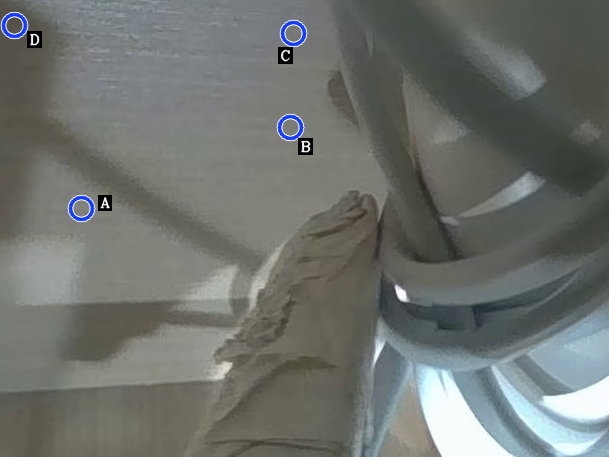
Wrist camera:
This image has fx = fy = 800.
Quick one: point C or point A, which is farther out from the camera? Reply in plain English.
Point A is farther.
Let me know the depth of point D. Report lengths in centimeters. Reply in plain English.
The camera is 13.5 centimetres from point D.
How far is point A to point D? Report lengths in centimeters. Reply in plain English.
Estimated: 4.7 centimetres.
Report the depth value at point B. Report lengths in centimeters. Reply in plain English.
The depth is 16.2 centimetres.
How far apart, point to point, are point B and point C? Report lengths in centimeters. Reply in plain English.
They're about 2.4 centimetres apart.
